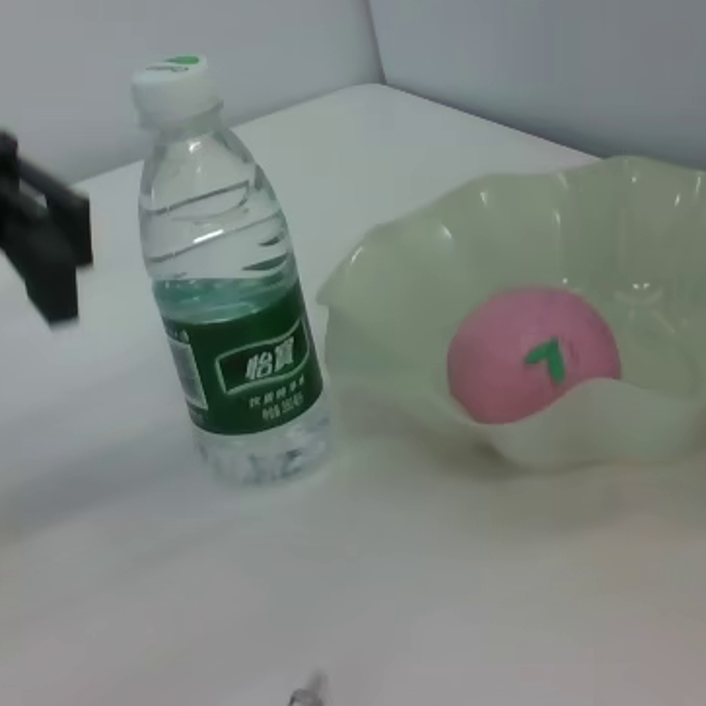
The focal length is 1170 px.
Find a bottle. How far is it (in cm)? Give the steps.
Location: (216, 244)
Edges: (171, 58), (272, 480)
Span in pixels = sqrt((272 - 171)^2 + (480 - 58)^2) = 434 px
Physical span: about 17.8 cm
Depth = focal length * physical span / span in pixels = 1170 * 17.8 / 434 = 48.0 cm
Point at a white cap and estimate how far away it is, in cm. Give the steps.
Location: (174, 92)
Edges: (137, 103), (209, 78)
Span in pixels = sqrt((209 - 137)^2 + (103 - 78)^2) = 76 px
Physical span: about 2.8 cm
Depth = focal length * physical span / span in pixels = 1170 * 2.8 / 76 = 43.1 cm
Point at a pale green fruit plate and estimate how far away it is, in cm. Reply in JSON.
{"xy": [691, 259], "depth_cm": 54.6}
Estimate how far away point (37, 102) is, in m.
0.90
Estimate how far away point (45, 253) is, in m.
0.35
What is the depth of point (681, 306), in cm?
54.3
